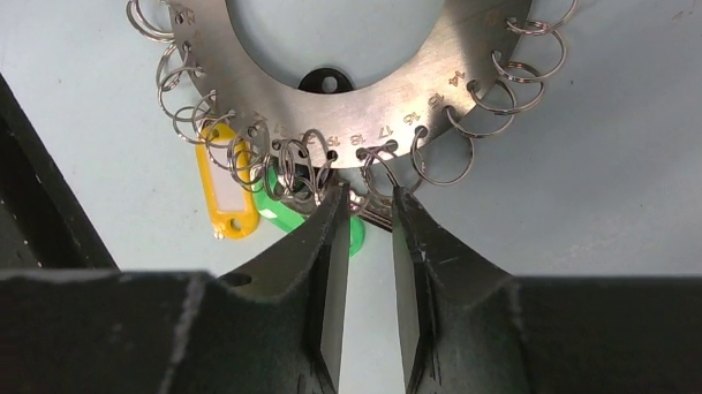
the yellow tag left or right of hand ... left
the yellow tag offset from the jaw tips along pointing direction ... 18 millimetres
